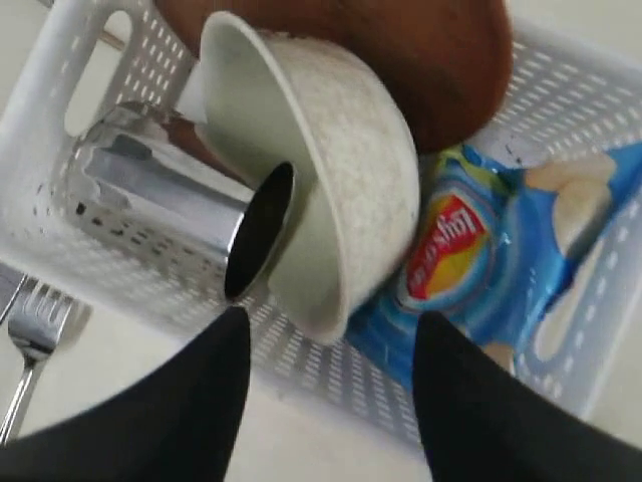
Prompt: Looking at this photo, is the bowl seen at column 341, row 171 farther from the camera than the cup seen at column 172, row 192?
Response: nope

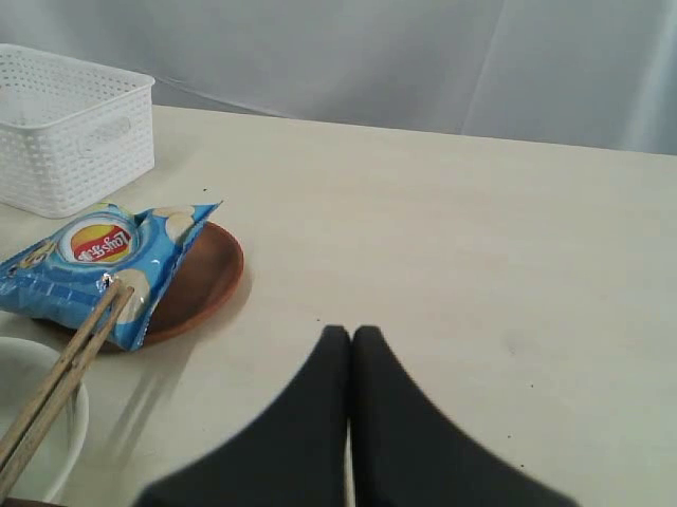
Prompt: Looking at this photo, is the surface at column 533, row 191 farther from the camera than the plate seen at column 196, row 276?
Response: yep

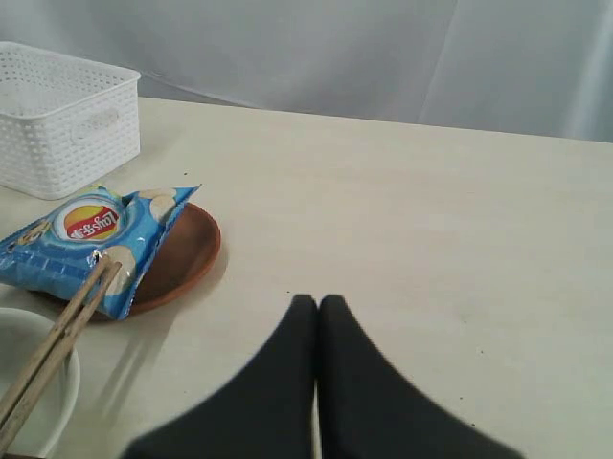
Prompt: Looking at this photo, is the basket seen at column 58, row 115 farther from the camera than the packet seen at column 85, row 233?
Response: yep

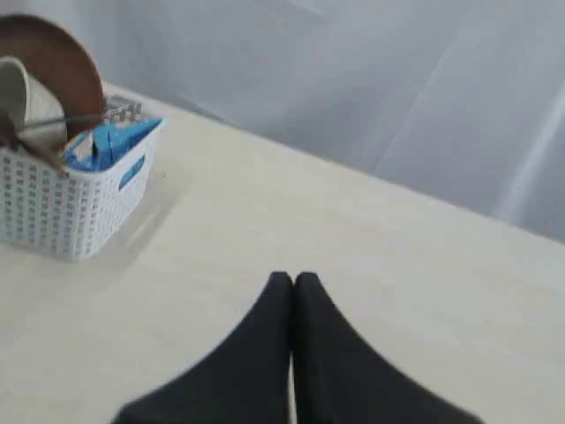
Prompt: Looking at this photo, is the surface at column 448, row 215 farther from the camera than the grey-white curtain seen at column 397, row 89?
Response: nope

